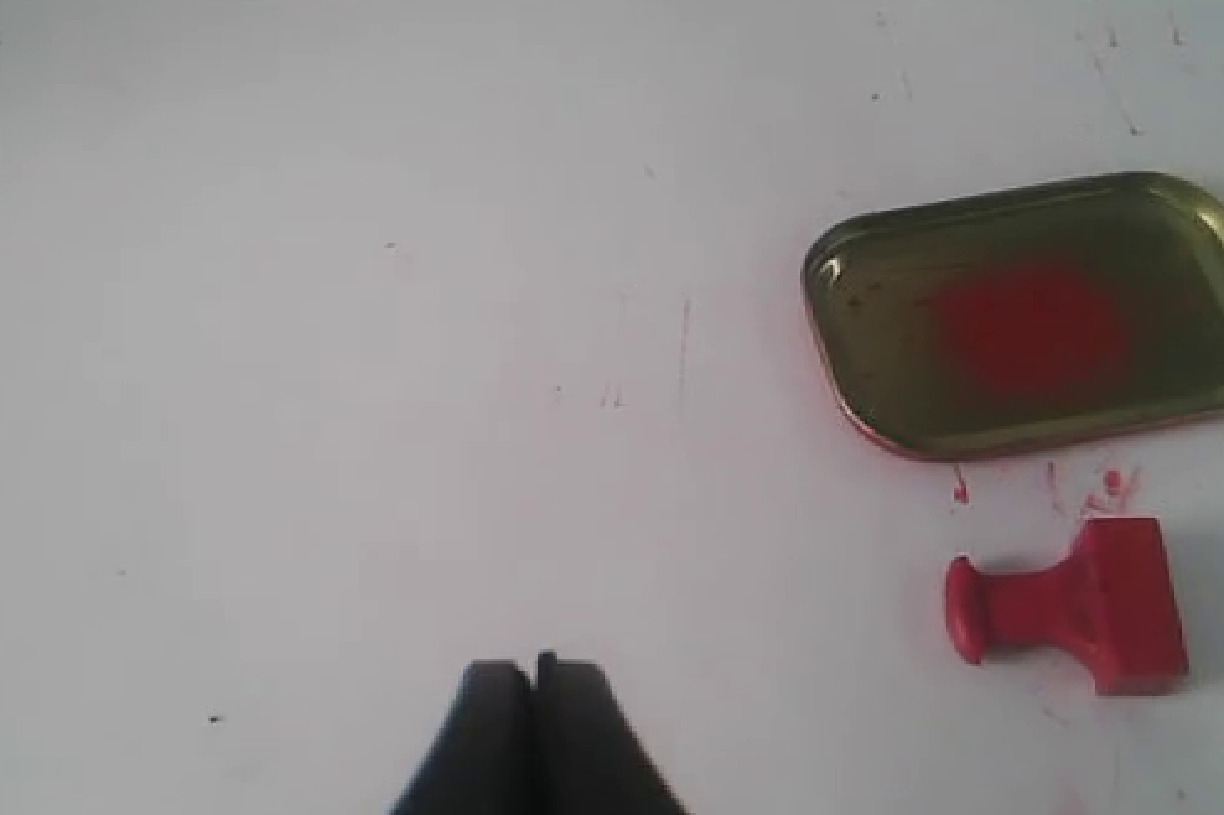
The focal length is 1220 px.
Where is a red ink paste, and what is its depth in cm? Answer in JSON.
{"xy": [1031, 333], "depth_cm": 36.9}
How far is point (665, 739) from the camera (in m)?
0.313
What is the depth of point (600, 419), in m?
0.360
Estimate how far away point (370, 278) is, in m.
0.389
